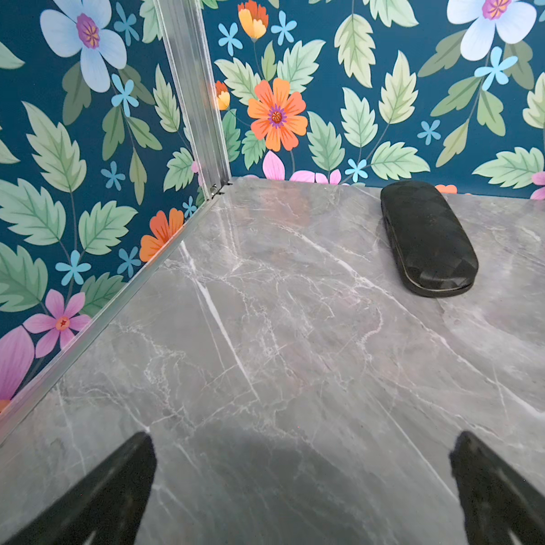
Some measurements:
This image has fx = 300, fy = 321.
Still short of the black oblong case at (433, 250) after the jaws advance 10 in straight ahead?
No
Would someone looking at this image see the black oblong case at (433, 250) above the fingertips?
Yes
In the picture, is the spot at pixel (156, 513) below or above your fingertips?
Below
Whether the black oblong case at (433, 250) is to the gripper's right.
Yes
